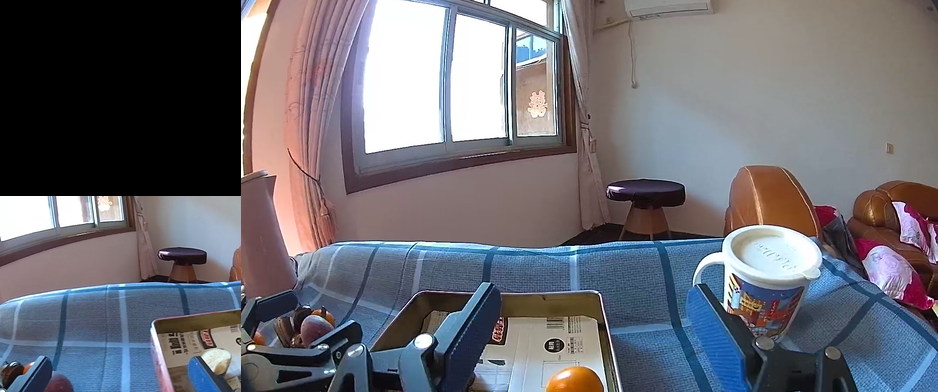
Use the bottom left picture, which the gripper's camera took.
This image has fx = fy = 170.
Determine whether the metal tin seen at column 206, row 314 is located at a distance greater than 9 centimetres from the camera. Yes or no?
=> Yes.
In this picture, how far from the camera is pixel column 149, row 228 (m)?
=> 2.374 metres.
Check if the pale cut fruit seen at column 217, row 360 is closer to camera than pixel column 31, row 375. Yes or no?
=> No.
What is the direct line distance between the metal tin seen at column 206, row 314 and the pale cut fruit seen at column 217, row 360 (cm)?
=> 8.9 centimetres.
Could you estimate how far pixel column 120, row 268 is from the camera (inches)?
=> 79.3 inches.
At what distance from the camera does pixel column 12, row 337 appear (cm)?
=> 26.1 centimetres.
